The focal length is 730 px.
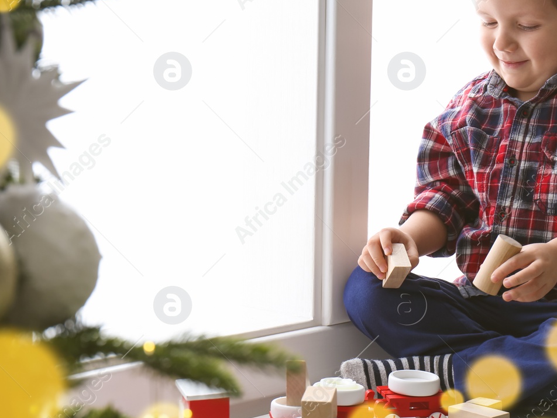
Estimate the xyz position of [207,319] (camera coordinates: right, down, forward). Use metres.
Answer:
(-0.10, 0.15, 1.03)

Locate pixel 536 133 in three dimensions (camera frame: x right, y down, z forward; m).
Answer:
(0.39, -0.11, 1.10)

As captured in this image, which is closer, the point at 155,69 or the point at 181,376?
the point at 181,376

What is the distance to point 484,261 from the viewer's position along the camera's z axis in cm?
107

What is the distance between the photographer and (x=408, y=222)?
3.78ft

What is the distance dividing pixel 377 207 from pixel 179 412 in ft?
1.83

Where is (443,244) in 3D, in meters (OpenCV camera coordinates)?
(0.27, 0.06, 1.17)

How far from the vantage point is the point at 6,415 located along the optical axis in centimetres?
35

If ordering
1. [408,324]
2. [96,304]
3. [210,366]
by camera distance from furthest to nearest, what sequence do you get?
1. [408,324]
2. [96,304]
3. [210,366]

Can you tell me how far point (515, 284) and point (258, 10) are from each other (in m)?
0.53

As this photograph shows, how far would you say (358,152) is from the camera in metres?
1.15

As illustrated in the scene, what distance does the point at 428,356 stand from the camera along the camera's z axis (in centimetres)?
103

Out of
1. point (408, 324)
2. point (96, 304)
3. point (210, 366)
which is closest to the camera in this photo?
point (210, 366)

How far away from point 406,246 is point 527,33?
1.20 ft

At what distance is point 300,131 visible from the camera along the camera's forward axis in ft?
3.66

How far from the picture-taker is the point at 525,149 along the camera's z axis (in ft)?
3.63

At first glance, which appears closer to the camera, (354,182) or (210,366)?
(210,366)

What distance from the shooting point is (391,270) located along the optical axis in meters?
1.01

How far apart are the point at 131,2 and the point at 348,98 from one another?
38 cm

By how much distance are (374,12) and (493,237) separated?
1.35 ft

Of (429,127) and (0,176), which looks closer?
(0,176)

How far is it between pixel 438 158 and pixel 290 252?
297 millimetres

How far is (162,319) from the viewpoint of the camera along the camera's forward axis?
0.96 m
